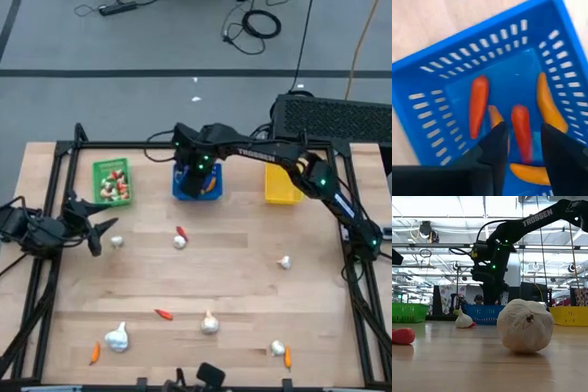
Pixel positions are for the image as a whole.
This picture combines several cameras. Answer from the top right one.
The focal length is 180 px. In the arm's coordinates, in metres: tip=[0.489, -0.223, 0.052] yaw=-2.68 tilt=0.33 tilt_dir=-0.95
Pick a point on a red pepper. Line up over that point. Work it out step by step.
Red pepper: at (521, 130)
Going straight down, the gripper lands at: (525, 122)
Gap right in the picture ≈ -0.003 m
Gap up in the picture ≈ -0.008 m
Picture right, in the arm's axes = (cos(yaw), sin(yaw)) = (cos(-2.68), sin(-2.68)) = (-0.895, -0.445)
Picture up, in the arm's axes = (-sin(yaw), cos(yaw)) = (0.445, -0.895)
Move = gap right * picture right + gap up * picture up = -0.003 * (-0.895, -0.445) + (-0.008) * (0.445, -0.895) = (-0.001, 0.008) m
New position = tip + move = (0.489, -0.223) + (-0.001, 0.008) = (0.488, -0.215) m
Distance to move = sqrt((-0.001)^2 + 0.008^2) = 0.008 m
Lined up to begin with (within 0.02 m)? 0.008 < 0.02, so yes
